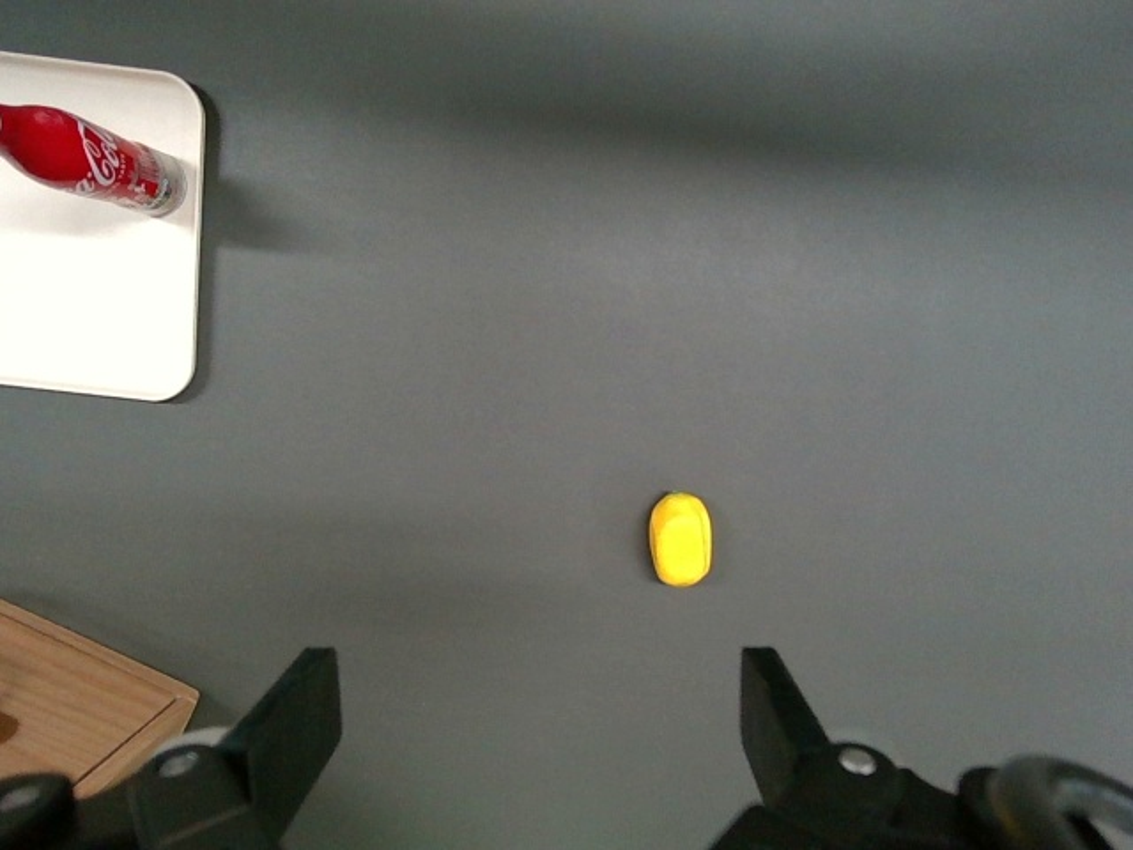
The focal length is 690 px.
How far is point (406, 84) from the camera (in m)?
0.548
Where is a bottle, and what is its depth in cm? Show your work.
Pixel: (68, 154)
Opposite edges: (78, 194), (99, 128)
Span in the image = sqrt((99 - 78)**2 + (194 - 128)**2) = 69 px
Real span ~ 4.7 cm
Depth = focal length * real span / span in the image = 690 * 4.7 / 69 = 47.0 cm
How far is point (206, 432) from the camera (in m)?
0.581
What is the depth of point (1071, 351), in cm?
57.8
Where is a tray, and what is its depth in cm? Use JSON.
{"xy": [96, 275], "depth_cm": 56.4}
